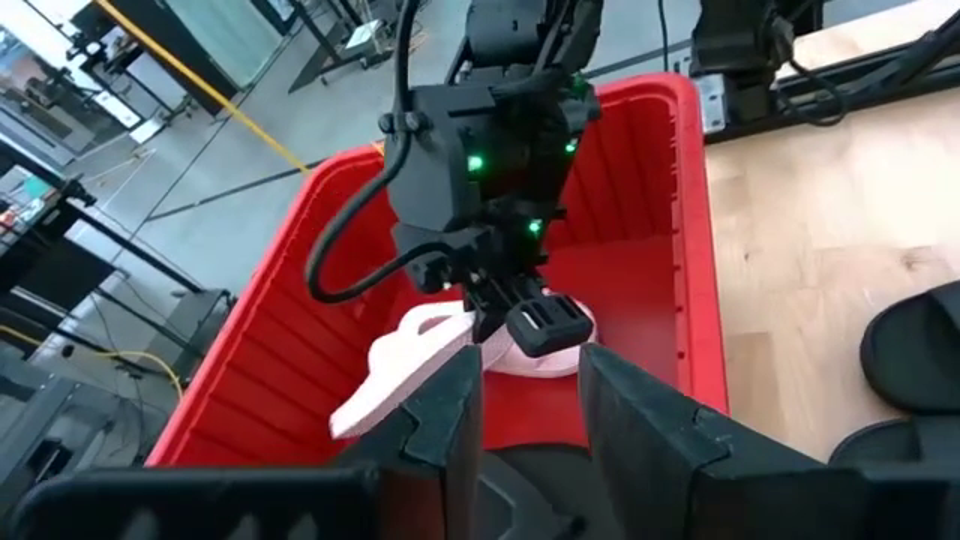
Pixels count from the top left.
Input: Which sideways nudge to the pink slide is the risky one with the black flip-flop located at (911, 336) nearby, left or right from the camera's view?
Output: right
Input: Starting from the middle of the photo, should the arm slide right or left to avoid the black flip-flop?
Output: left
